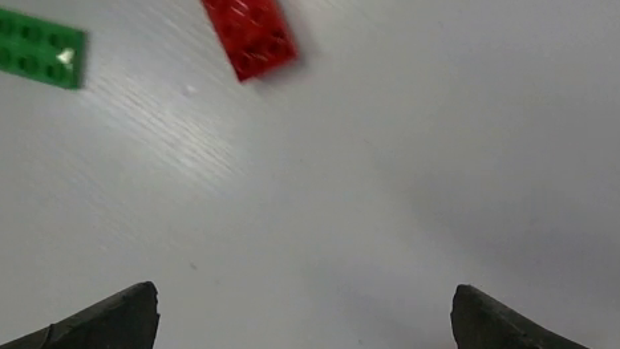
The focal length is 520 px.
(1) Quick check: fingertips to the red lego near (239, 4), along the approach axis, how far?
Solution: Approx. 6.2 inches.
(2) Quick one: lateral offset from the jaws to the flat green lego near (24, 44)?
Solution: 6.1 inches to the left.
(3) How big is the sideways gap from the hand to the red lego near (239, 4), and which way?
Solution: 1.4 inches to the left.
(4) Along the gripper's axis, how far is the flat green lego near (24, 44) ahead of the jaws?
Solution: Approx. 6.7 inches.
